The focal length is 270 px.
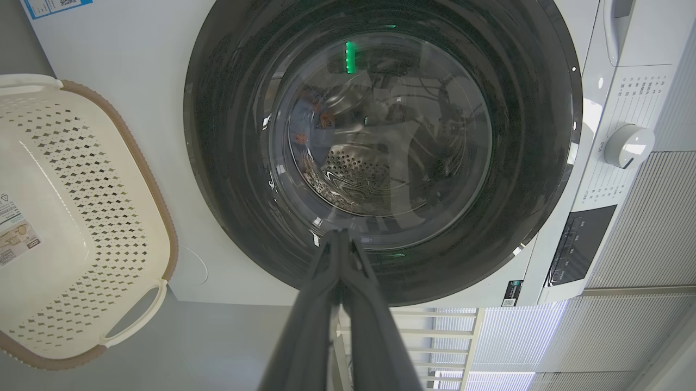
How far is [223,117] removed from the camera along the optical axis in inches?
11.98

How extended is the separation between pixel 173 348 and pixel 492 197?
67.5 cm

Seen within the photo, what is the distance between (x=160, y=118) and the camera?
0.35 meters

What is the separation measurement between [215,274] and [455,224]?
426 mm

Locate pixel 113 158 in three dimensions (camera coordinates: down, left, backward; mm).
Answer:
(-41, 315, -352)

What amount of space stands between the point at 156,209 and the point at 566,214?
57.5 cm

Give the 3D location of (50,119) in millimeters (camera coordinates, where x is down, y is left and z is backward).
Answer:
(-85, 362, -308)

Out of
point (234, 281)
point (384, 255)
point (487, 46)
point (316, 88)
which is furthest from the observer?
point (234, 281)

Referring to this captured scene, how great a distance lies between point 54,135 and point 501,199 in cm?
57.9

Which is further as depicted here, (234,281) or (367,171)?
(234,281)

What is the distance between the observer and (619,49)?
25.8cm

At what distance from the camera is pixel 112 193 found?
1.238 feet

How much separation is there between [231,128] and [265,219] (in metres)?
0.13

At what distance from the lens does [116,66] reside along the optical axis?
32.3 cm

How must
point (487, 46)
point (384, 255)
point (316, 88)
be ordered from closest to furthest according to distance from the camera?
point (487, 46)
point (316, 88)
point (384, 255)

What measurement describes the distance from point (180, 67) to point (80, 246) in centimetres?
31.9

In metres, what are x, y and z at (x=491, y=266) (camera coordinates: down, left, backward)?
(0.107, -0.198, -0.359)

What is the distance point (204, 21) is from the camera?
0.28 m

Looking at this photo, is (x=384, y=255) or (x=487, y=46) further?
(x=384, y=255)

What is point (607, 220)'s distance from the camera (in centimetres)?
34.8

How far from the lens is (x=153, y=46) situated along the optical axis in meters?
0.30

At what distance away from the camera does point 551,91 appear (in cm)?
25.7
